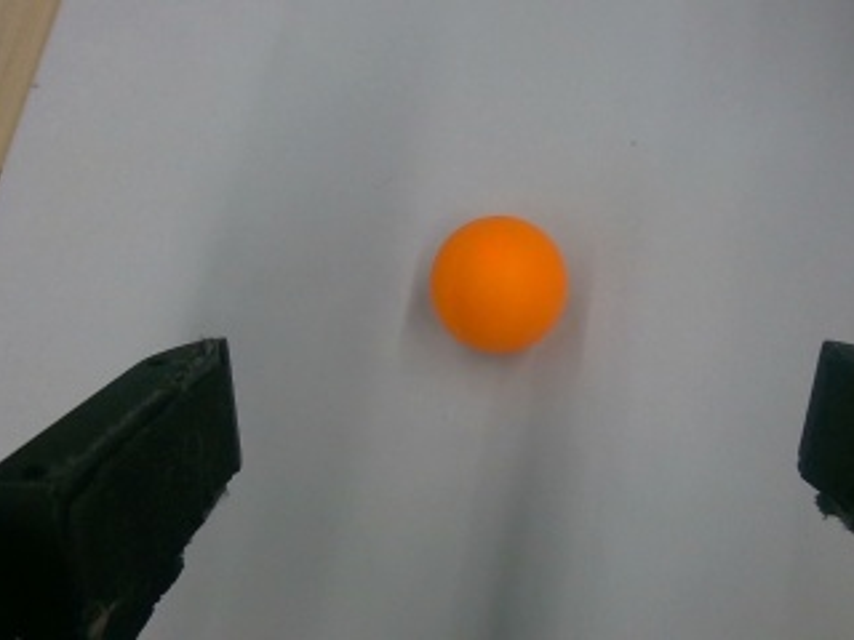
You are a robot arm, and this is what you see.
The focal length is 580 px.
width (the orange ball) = 4 cm.
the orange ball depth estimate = 16 cm.
